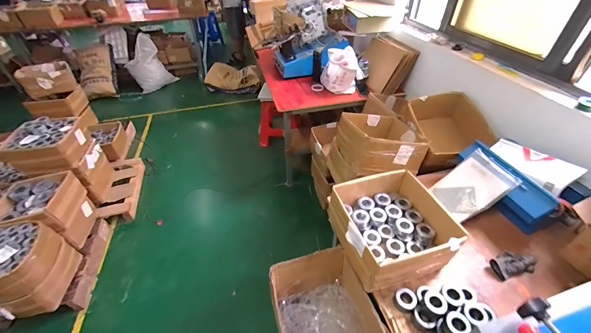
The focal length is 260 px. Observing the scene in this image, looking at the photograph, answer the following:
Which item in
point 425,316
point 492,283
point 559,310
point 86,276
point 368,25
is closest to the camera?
point 559,310

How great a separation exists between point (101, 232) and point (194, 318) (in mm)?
798

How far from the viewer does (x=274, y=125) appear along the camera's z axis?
95.05 inches

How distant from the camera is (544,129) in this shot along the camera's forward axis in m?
1.055

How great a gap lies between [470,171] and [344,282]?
653 mm

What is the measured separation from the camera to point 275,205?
6.743 ft

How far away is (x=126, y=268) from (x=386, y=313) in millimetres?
1532

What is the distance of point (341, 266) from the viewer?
104.7cm

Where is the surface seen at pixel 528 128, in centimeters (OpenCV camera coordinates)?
(99.3, -16.3, 112.0)

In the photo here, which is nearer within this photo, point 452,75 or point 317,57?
point 452,75

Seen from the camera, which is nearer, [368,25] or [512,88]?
[512,88]

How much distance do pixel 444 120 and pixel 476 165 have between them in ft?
1.361

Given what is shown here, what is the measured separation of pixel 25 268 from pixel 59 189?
47.4cm

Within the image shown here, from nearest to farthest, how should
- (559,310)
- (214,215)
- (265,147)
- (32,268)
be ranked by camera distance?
(559,310) → (32,268) → (214,215) → (265,147)

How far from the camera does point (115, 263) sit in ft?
5.187

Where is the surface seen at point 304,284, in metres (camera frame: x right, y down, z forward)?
(0.034, 0.455, 1.015)

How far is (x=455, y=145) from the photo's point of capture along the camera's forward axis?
134.1 centimetres

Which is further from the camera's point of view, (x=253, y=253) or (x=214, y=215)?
(x=214, y=215)

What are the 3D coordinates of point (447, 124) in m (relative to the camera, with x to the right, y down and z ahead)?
(0.783, -0.214, 1.354)

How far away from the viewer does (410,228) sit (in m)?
0.917

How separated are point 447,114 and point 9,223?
2233 mm

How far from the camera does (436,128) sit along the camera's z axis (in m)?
1.384

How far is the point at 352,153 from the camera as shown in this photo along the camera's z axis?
1166mm
